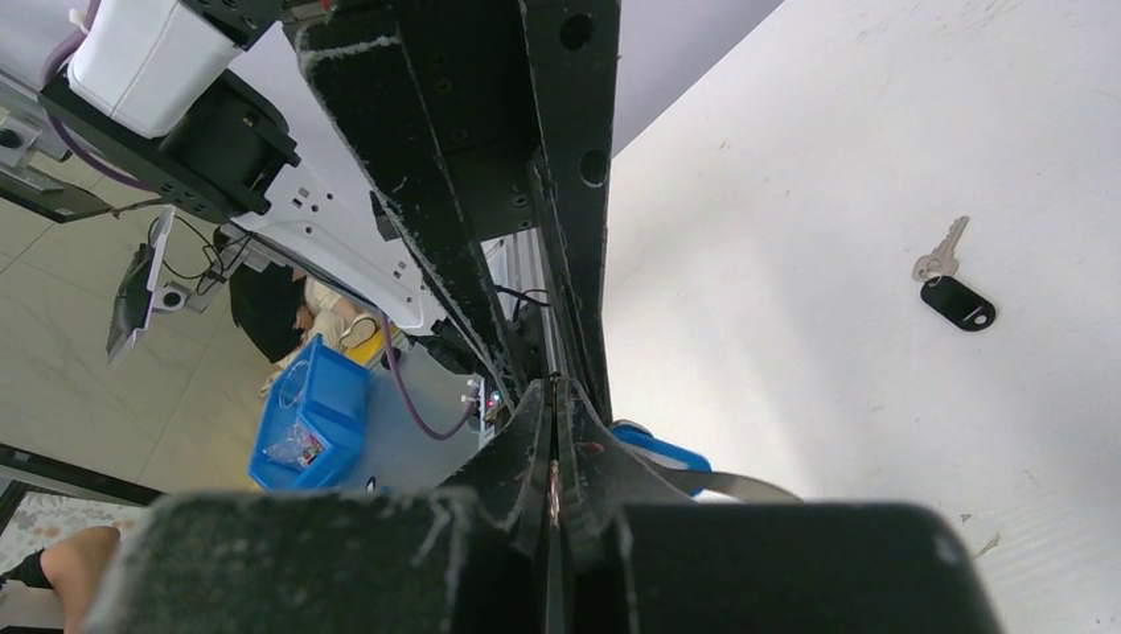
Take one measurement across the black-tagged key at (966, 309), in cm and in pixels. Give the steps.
True span ~ 4.5 cm
Opposite edges: (926, 282), (990, 325)
Span in pixels = sqrt((990 - 926)**2 + (325 - 282)**2) = 77 px
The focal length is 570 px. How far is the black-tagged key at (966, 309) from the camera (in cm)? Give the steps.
Distance = focal length * true span / span in pixels = 570 * 4.5 / 77 = 33.3 cm
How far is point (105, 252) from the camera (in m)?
2.61
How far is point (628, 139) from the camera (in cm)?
81.6
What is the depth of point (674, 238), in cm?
59.5
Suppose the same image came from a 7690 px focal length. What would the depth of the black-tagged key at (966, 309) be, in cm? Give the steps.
Distance = focal length * true span / span in pixels = 7690 * 4.5 / 77 = 449.4 cm
